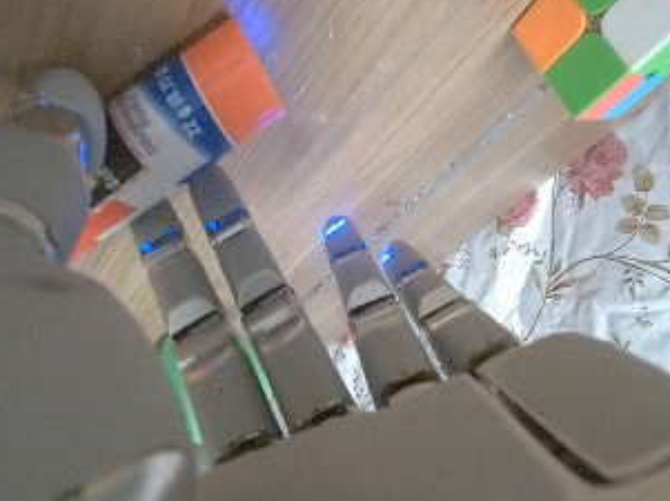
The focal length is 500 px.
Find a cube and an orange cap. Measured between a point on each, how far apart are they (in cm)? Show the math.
Cube: pixel (619, 23), depth ~ 18.9 cm
Orange cap: pixel (223, 63), depth ~ 12.9 cm
Difference in the image plane ~ 14.5 cm
Depth difference = 18.9 - 12.9 = 6.0 cm
Distance = sqrt(difference in the image plane**2 + depth difference**2) = sqrt(14.5**2 + 6.0**2) = 15.7 cm
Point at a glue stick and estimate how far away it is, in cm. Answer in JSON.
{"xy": [203, 101], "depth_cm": 13.0}
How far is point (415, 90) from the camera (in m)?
0.224
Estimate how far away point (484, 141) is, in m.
0.328
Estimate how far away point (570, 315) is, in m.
0.552
